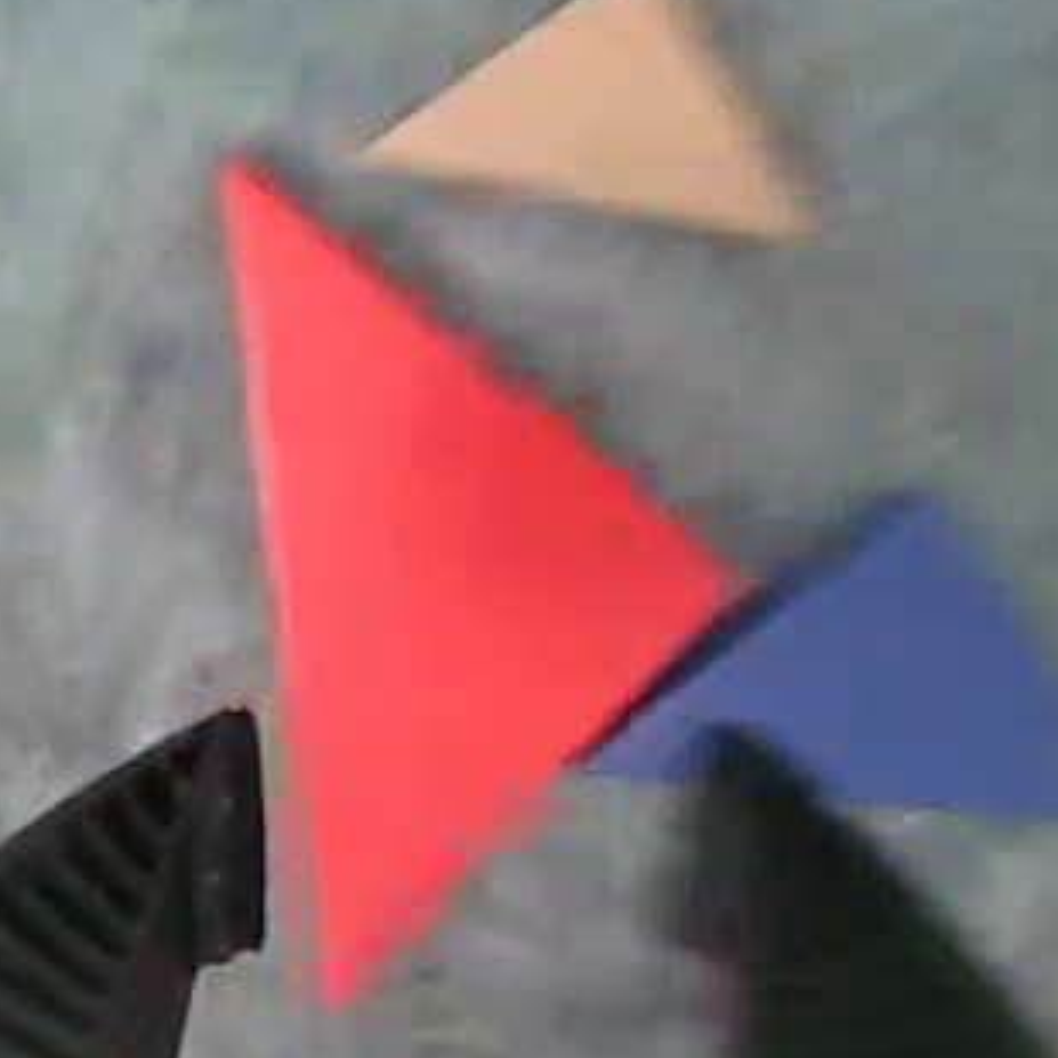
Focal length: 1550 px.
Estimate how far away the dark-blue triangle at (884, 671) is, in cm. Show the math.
Physical size ≈ 3.5 cm
Endpoints: (874, 801), (899, 501)
Apparent size = √((899 − 874)² + (801 − 501)²) = 301 px
Depth = focal length × physical size ÷ apparent size = 1550 × 3.5 ÷ 301 = 18.0 cm
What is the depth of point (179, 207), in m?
0.166
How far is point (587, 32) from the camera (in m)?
0.156
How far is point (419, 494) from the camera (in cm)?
16.6
